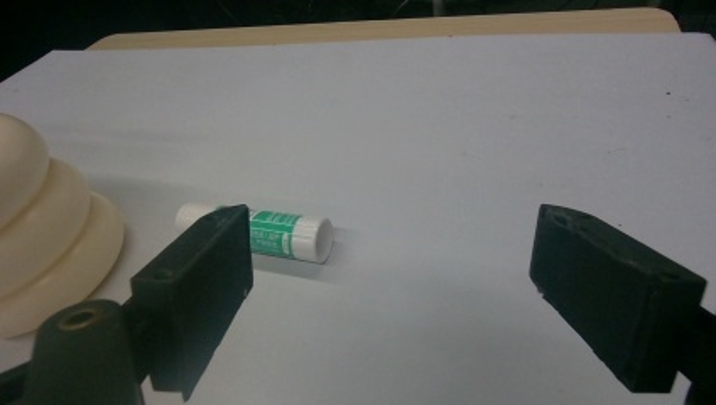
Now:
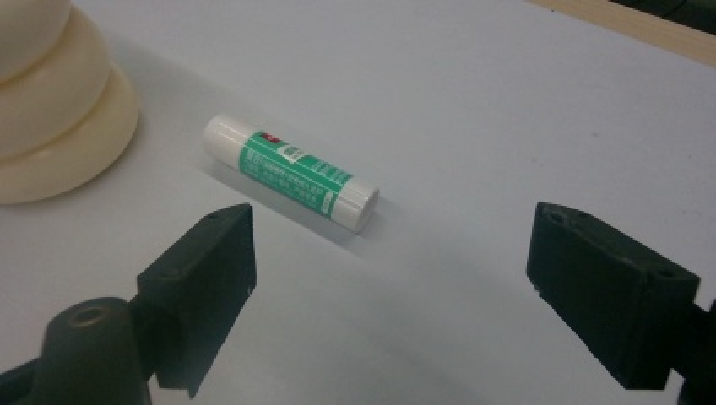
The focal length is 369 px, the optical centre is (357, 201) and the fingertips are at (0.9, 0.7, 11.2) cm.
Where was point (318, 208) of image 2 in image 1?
[280, 251]
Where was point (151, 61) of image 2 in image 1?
[128, 184]
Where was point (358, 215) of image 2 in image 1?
[313, 244]
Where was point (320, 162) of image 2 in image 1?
[272, 213]
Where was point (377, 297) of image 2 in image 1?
[352, 312]
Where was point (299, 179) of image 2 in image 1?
[258, 232]
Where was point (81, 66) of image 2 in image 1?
[65, 199]
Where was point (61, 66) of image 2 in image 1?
[48, 203]
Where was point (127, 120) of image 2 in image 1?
[115, 234]
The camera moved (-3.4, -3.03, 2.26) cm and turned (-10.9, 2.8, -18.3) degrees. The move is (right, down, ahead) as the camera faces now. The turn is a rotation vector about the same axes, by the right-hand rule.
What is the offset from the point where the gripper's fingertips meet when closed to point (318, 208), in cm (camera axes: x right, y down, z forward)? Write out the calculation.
Same point in image 1: (280, 251)
Lens distortion: small
With the camera's turn undone = (280, 251) rotated by (10.9, -2.8, 18.3) degrees = (261, 152)
Shift in x = 261 - 318 = -57 px
Pixels from centre = 261 - 357 = -96 px
Depth = (focal length * move right - pixels from centre * move ahead) / shift = (369 * (-3.4) - (-96) * 2.26) / (-57) = (-1254.6 - (-216.96)) / (-57) = -1037.64 / (-57) = 18.2 cm
Right of the camera = (x - centre x) * depth / focal length = (318 - 357) * 18.2 / 369 = -1.9 cm
Down from the camera = (y - centre y) * depth / focal length = (208 - 201) * 18.2 / 369 = 0.3 cm
Offset = (right, down, depth) - fingertips = (-1.9, 0.3, 18.2) - (0.9, 0.7, 11.2) = (-2.8, -0.4, 7.0) cm
Is that point where the fingertips would close? no
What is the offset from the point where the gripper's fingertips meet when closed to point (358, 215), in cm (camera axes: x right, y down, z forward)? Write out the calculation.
Same point in image 1: (313, 244)
Lens distortion: small
With the camera's turn undone = (313, 244) rotated by (10.9, -2.8, 18.3) degrees = (295, 156)
Shift in x = 295 - 358 = -63 px
Pixels from centre = 295 - 357 = -62 px
Depth = (focal length * move right - pixels from centre * move ahead) / shift = (369 * (-3.4) - (-62) * 2.26) / (-63) = (-1254.6 - (-140.12)) / (-63) = -1114.48 / (-63) = 17.7 cm
Right of the camera = (x - centre x) * depth / focal length = (358 - 357) * 17.7 / 369 = 0.0 cm
Down from the camera = (y - centre y) * depth / focal length = (215 - 201) * 17.7 / 369 = 0.7 cm
Offset = (right, down, depth) - fingertips = (0.0, 0.7, 17.7) - (0.9, 0.7, 11.2) = (-0.9, 0.0, 6.5) cm
Is that point where the fingertips would close? no
